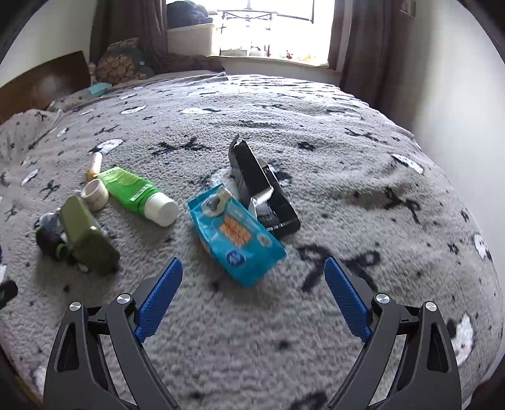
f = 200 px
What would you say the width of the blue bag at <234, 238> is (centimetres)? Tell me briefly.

Around 4.2 centimetres across.

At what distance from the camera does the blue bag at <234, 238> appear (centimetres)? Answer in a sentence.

It's about 14.1 centimetres away.

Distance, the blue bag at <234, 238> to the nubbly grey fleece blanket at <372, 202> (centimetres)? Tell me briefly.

Best guess: 17.9 centimetres.

